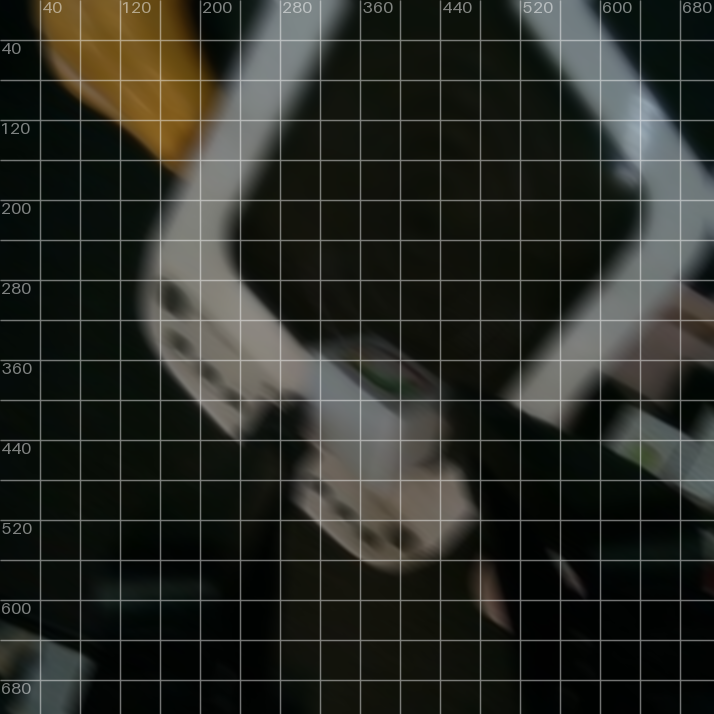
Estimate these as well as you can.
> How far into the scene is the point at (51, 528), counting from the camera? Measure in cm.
27.1 centimetres.
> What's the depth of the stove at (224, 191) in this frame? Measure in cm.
18.8 centimetres.
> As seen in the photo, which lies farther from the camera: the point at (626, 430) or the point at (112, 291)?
The point at (112, 291).
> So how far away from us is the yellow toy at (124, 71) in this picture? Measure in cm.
16.5 centimetres.
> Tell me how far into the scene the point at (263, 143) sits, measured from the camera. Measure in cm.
18.1 centimetres.
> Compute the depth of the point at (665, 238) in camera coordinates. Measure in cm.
16.7 centimetres.
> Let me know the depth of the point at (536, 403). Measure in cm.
19.1 centimetres.
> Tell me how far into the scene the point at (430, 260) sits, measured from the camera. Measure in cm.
18.7 centimetres.
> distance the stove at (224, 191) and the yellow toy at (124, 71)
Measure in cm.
4.8 centimetres.
